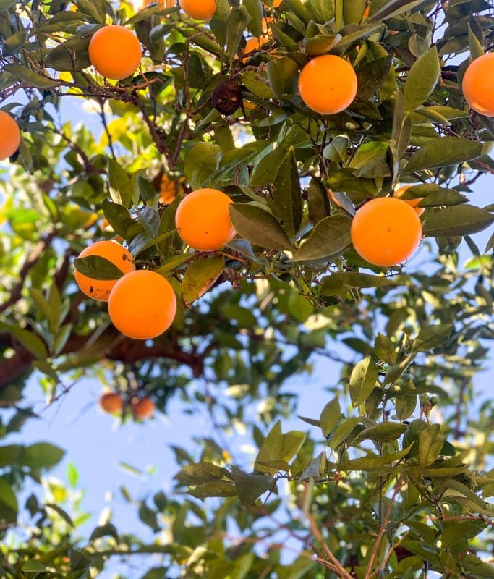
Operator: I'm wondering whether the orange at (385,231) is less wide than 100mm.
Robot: yes
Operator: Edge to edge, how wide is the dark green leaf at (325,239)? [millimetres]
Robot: about 38mm
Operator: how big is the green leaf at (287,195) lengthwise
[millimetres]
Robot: about 99mm
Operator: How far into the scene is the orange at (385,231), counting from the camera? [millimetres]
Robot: about 1047mm
